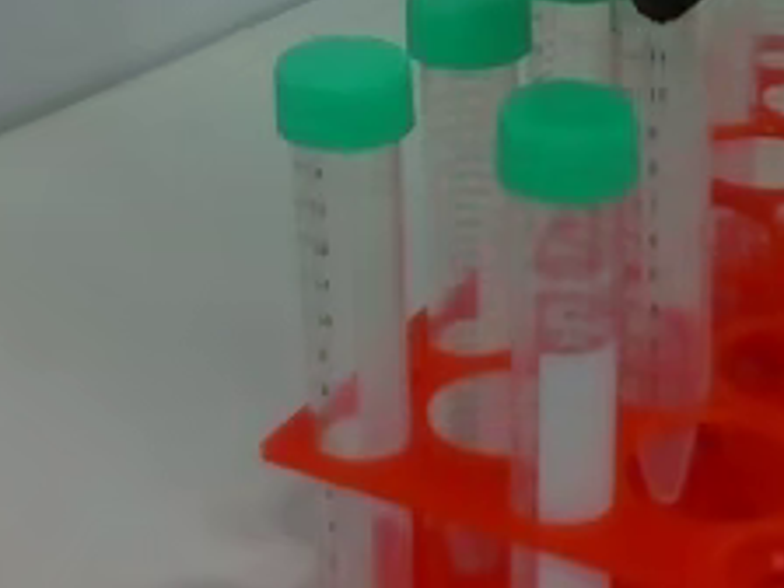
Q: the green cap near (561,131), width
(Unit: cm) No need to be exact.
A: 2 centimetres
